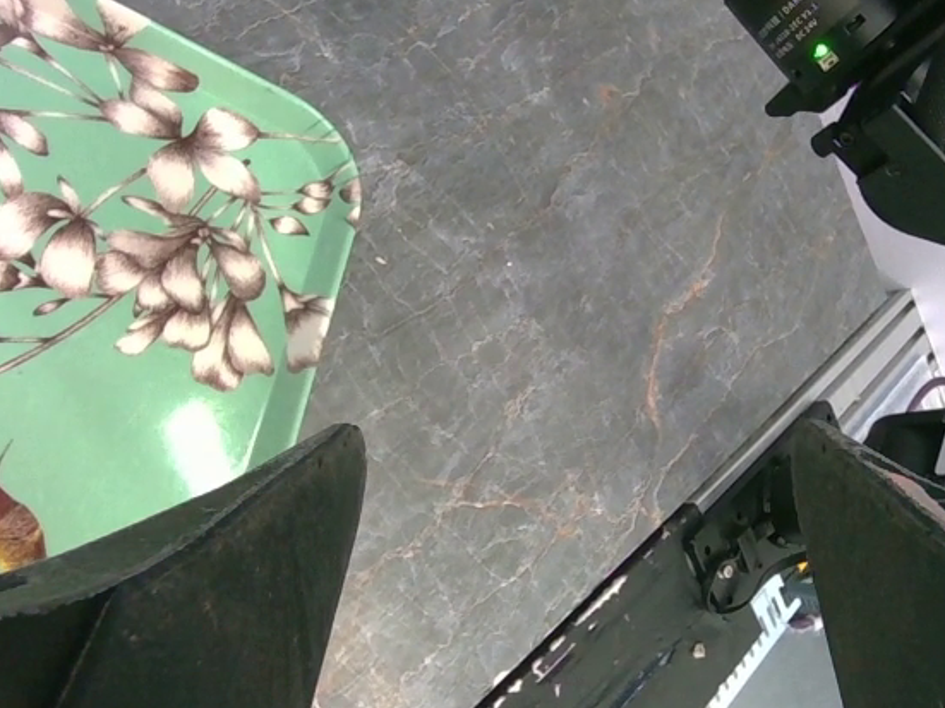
(1) How far are you from the green flowered tray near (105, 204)? Measure from the fingertips. Answer in cm. Roughly is fine. Format: JSON
Solution: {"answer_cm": 25}
